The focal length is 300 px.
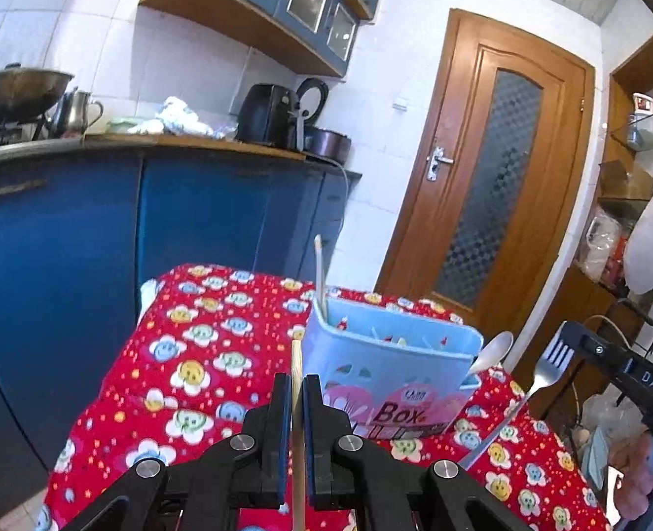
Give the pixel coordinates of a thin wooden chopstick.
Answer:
(298, 439)

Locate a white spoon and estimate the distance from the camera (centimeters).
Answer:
[493,350], 29.2 centimeters

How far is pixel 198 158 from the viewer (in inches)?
24.36

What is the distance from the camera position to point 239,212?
0.842 metres

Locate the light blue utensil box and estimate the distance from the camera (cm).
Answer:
(390, 360), 22.6 cm

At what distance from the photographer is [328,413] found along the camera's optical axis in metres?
0.087

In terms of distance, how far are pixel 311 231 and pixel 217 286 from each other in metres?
0.916

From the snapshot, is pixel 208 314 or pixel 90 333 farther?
pixel 90 333

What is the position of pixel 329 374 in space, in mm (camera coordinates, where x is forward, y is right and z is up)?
(227, 3, -84)

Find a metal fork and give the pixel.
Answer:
[528,395]

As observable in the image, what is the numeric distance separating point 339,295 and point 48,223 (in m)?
0.532

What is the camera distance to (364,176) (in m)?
1.589

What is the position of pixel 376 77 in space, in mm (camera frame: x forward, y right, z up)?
(1423, 290, 1030)

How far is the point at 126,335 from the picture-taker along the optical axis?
1.925ft

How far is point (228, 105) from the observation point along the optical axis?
4.025ft

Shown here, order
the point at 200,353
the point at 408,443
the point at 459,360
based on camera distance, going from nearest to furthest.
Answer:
the point at 459,360
the point at 408,443
the point at 200,353

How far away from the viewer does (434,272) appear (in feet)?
4.970

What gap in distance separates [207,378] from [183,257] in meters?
0.504

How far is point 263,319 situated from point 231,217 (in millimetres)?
494

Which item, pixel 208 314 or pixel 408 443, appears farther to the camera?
pixel 208 314

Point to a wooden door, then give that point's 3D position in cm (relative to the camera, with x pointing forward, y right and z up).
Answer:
(493,172), at (129.9, 82.9, 47.6)

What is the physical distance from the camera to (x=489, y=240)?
1.381 meters

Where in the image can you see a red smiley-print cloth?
(188,360)
